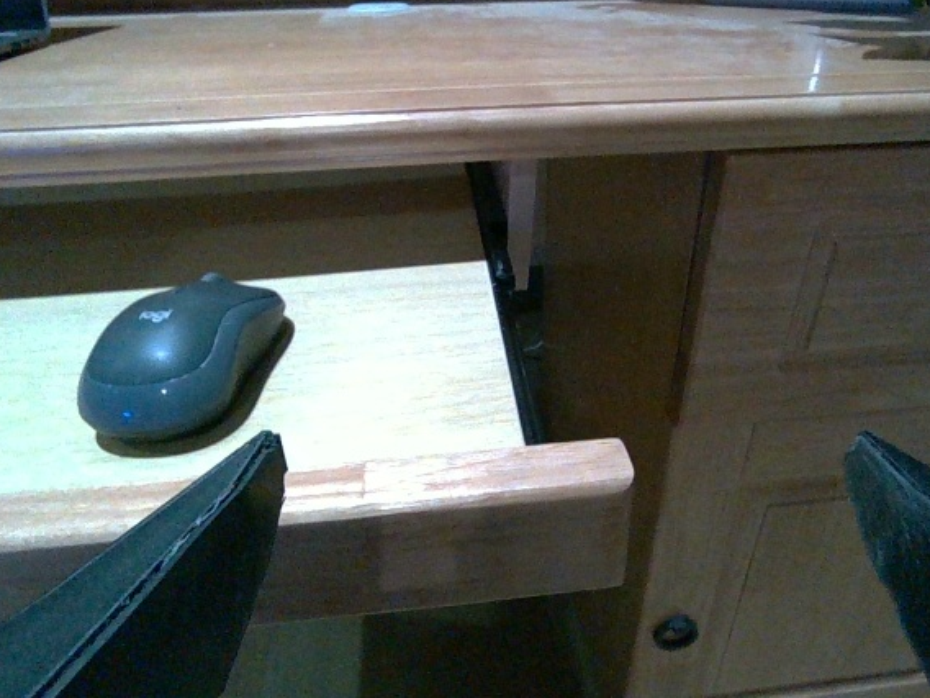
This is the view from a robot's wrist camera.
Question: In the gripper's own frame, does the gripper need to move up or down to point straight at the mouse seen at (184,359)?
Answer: down

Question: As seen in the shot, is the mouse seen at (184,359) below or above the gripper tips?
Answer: above

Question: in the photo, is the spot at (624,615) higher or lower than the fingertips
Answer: lower

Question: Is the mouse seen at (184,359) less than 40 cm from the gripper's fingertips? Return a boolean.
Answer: true

